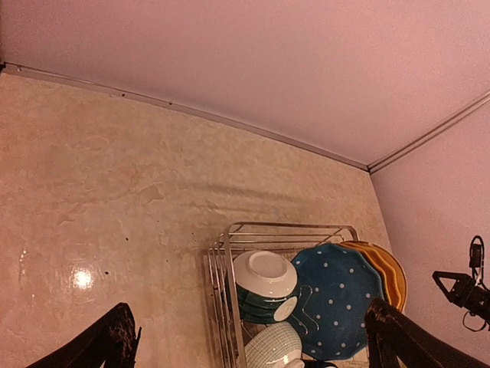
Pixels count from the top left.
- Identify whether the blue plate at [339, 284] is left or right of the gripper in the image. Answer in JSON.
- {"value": "right"}
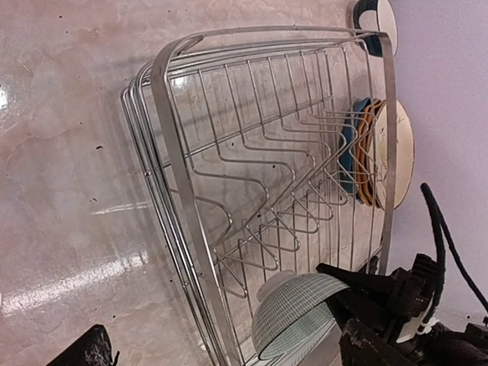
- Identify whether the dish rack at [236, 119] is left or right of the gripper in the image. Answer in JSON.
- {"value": "right"}
